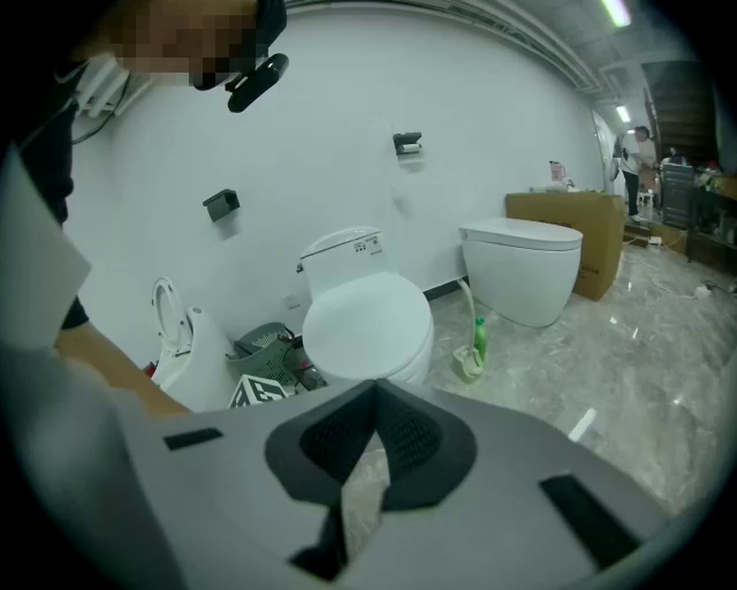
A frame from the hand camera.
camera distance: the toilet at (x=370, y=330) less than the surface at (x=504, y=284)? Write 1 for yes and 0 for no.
1
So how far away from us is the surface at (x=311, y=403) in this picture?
7.4 cm
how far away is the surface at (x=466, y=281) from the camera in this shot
128.8 cm
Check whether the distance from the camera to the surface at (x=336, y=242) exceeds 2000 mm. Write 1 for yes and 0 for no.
0
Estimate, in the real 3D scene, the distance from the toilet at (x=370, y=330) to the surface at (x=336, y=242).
46.9 cm
